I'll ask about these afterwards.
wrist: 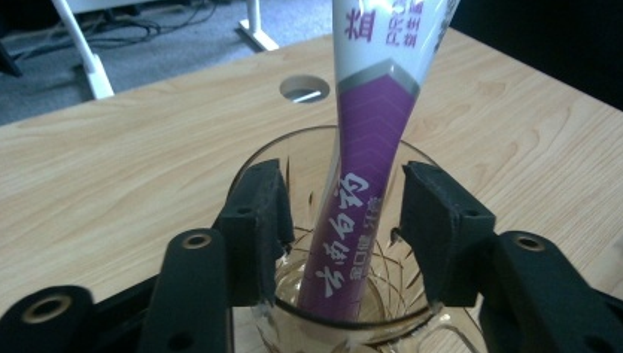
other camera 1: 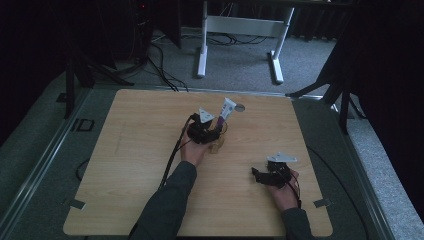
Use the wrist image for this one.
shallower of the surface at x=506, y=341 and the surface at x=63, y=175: The surface at x=506, y=341.
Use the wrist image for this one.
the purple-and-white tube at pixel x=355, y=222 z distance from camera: 0.096 m.
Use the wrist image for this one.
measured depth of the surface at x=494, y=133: 0.290 m.
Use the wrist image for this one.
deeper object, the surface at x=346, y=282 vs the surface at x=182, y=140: The surface at x=182, y=140.
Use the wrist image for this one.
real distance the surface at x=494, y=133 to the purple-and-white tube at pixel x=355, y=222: 0.251 m.
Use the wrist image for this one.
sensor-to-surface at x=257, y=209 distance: 0.076 m.
